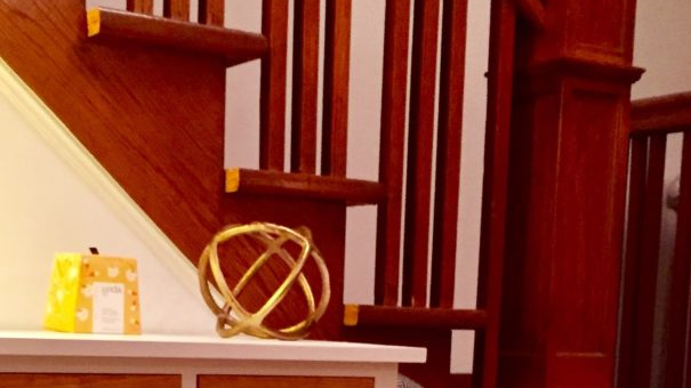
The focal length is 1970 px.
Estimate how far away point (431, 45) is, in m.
2.48
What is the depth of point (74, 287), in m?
2.00
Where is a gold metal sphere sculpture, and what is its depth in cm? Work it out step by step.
Position in the image: (268, 251)
Edge pixels: (201, 290), (327, 269)
Size in the image = sqrt((327 - 201)^2 + (290 - 269)^2) = 128 px
Physical size: about 13.8 cm
Distance = focal length * physical size / size in the image = 1970 * 13.8 / 128 = 212.4 cm
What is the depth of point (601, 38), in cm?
250.2
